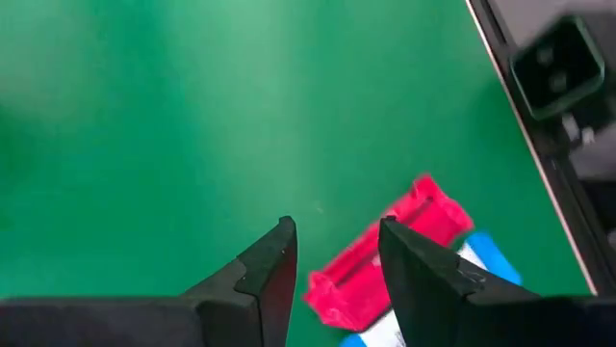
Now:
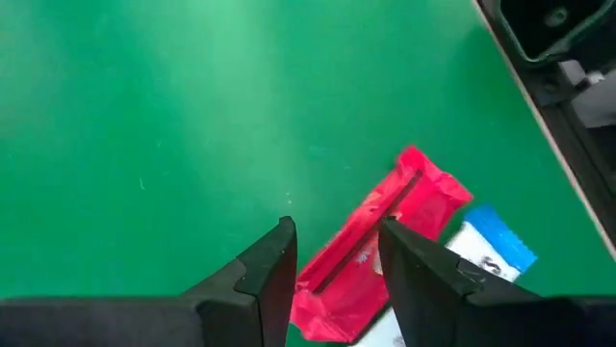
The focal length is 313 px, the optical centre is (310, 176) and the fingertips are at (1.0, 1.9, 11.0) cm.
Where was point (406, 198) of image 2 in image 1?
[418, 219]
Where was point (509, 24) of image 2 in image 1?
[519, 82]
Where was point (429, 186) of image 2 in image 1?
[438, 211]
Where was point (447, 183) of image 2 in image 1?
[452, 210]
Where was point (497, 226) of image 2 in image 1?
[491, 250]
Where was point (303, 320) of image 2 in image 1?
[324, 308]
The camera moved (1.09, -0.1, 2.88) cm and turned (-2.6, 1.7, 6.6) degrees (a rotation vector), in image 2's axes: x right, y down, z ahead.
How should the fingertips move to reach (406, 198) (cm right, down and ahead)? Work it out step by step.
Match in image 1: (418, 219)
Lens distortion: small
With the camera's turn undone = (418, 219) rotated by (2.6, -1.7, -6.6) degrees = (411, 192)
Shift in y = 192 - 198 = -6 px, too small to triangulate
Depth ≈ 13.6 cm
Right of the camera = (x - centre x) × depth / focal length = (406 - 310) × 13.6 / 313 = 4.2 cm
Down from the camera = (y - centre y) × depth / focal length = (198 - 176) × 13.6 / 313 = 1.0 cm
From the fingertips = (right, down, depth) - fingertips = (4.2, 1.0, 13.6) - (1.0, 1.9, 11.0) = (3.2, -0.9, 2.6) cm
Between the fingers? no
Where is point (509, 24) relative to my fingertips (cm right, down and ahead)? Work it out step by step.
Match in image 1: (519, 82)
Lens distortion: small
With the camera's turn undone = (519, 82) rotated by (2.6, -1.7, -6.6) degrees = (496, 45)
Shift in y = 45 - 24 = 21 px
Pixels from centre = 45 - 176 = -131 px
Depth = (focal length × move down - pixels from centre × move ahead) / shift = (313 × (-0.1) - (-131) × 2.88) / 21 = (-31.3 - (-377.28)) / 21 = 345.98 / 21 = 16.5 cm
Right of the camera = (x - centre x) × depth / focal length = (509 - 310) × 16.5 / 313 = 10.5 cm
Down from the camera = (y - centre y) × depth / focal length = (24 - 176) × 16.5 / 313 = -8.0 cm
From the fingertips = (right, down, depth) - fingertips = (10.5, -8.0, 16.5) - (1.0, 1.9, 11.0) = (9.5, -9.9, 5.5) cm
Between the fingers? no
